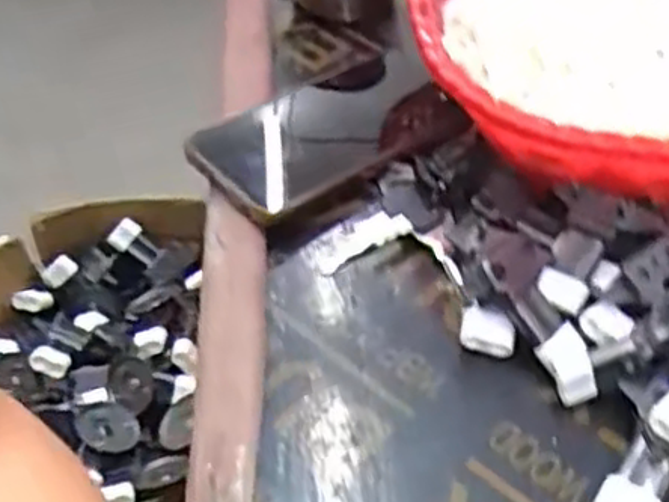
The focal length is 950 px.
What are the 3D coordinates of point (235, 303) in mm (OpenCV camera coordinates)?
(-46, 25, 456)

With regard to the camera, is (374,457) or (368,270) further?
(368,270)

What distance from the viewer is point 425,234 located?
19.62 inches

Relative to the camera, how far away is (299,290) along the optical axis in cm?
47.5

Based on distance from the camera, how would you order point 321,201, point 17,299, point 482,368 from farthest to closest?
point 17,299
point 321,201
point 482,368

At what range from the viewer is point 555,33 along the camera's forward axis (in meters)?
0.55

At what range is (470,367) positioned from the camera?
0.46m

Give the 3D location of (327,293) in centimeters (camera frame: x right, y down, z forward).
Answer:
(-0.3, 2.1, 47.7)

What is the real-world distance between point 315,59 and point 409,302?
7.91 inches

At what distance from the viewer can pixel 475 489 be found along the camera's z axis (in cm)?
41.5

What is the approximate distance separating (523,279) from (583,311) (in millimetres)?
37

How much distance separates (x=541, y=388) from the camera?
44.6 centimetres

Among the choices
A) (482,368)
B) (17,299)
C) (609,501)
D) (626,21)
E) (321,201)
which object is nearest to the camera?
(609,501)

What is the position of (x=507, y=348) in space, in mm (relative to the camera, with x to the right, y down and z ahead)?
(83, 47, 453)

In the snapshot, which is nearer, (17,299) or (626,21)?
(626,21)

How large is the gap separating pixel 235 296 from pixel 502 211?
14.7cm

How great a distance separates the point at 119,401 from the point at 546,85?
1.199ft

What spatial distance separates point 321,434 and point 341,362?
4.0 cm

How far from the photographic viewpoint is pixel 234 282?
46.5 centimetres

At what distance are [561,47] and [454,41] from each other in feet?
0.24

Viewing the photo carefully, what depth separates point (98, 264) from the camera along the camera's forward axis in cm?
77.0

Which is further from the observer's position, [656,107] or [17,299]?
[17,299]

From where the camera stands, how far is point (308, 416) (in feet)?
1.43
